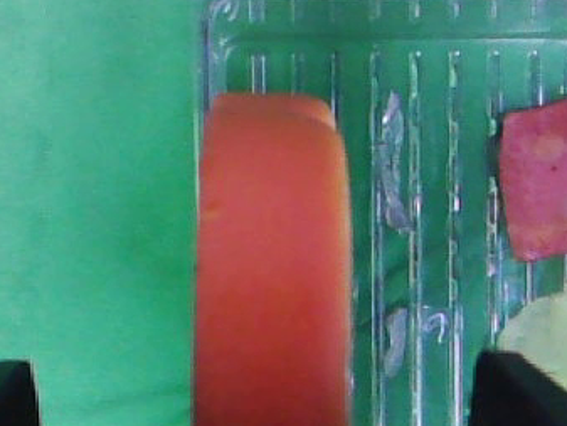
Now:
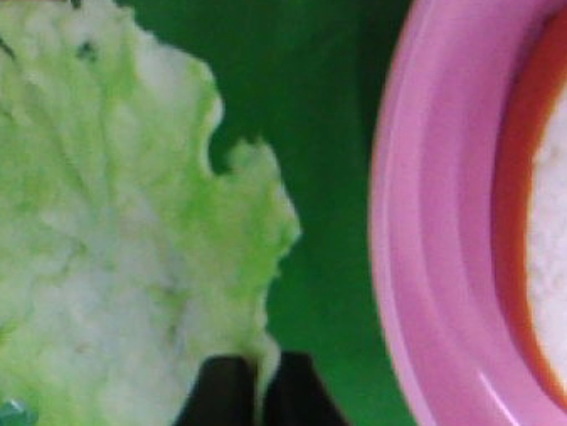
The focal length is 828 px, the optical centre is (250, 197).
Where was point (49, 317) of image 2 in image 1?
out of view
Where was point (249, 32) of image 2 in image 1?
out of view
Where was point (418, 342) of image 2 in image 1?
out of view
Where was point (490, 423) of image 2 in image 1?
out of view
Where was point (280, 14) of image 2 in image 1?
out of view
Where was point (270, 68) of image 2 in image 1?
out of view
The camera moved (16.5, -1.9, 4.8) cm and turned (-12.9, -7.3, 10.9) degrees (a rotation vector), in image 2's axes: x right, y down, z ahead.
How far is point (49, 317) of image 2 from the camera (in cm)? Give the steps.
In image 1: out of view, so can't triangulate
Estimated depth ≈ 15.8 cm
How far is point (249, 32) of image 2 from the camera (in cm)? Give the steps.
In image 1: out of view, so can't triangulate
Estimated depth ≈ 17.0 cm
